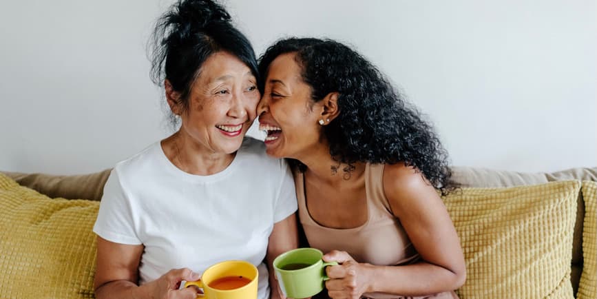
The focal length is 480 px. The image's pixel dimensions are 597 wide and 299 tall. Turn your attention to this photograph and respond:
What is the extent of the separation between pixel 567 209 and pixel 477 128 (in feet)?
1.95

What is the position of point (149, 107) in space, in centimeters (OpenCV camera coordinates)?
(-62, -17, 202)

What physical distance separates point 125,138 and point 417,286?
4.45ft

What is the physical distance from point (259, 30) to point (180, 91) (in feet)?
2.35

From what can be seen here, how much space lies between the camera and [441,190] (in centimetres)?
158

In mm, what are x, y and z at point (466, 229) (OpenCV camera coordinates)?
(550, 261, 1575)

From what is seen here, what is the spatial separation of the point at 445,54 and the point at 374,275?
3.33 ft

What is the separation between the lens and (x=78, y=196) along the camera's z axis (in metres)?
1.87

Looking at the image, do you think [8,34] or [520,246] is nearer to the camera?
[520,246]

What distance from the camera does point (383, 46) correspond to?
1910 millimetres

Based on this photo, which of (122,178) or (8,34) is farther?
(8,34)

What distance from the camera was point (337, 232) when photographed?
145cm

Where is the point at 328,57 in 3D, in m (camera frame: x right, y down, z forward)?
(0.08, -0.26, 1.34)

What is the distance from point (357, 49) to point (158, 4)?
31.5 inches

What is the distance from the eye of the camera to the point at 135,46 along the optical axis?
1.93m

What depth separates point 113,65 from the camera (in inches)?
77.0

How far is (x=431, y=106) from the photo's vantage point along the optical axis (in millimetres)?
1980

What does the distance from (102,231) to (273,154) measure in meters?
0.51

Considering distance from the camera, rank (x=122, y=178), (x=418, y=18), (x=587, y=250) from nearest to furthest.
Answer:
(x=122, y=178), (x=587, y=250), (x=418, y=18)

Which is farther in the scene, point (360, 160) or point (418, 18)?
point (418, 18)

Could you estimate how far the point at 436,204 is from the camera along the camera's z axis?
135 cm

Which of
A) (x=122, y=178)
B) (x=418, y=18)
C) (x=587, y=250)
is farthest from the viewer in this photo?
(x=418, y=18)

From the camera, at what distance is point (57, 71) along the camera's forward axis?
1979mm
